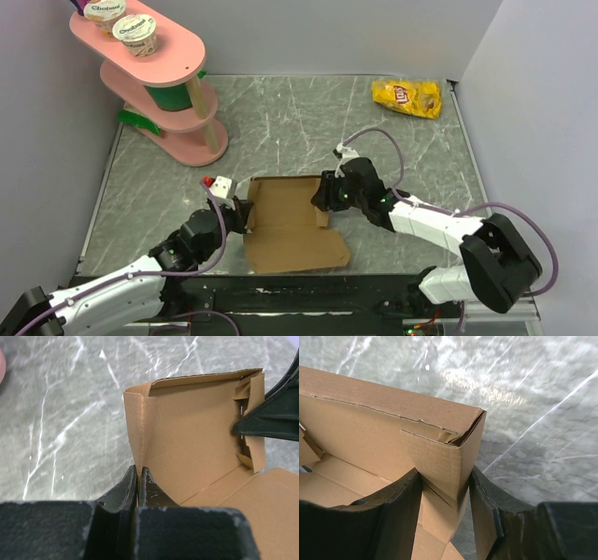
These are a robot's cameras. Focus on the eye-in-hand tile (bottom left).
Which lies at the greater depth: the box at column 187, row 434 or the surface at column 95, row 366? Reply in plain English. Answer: the surface at column 95, row 366
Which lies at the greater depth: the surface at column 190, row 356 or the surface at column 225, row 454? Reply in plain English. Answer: the surface at column 190, row 356
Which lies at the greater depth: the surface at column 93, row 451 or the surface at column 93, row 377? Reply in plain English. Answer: the surface at column 93, row 377
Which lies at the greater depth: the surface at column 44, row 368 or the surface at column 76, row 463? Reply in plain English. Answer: the surface at column 44, row 368
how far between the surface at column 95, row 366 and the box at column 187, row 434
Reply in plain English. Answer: It comes to 243 mm.
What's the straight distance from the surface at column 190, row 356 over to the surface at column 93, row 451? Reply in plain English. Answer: About 312 mm apart.
